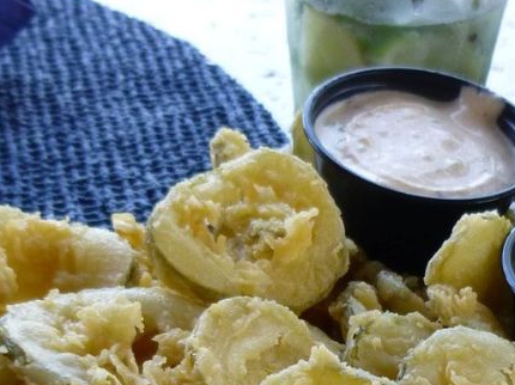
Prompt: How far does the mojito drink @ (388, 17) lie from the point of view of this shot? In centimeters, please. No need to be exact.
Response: 57 centimeters

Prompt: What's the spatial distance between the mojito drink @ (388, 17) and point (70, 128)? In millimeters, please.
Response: 139 millimeters

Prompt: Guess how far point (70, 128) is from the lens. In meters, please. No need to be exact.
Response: 0.64 meters

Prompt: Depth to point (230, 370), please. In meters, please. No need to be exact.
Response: 0.37 meters

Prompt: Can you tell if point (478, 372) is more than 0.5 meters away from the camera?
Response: No

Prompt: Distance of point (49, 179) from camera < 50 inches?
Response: Yes

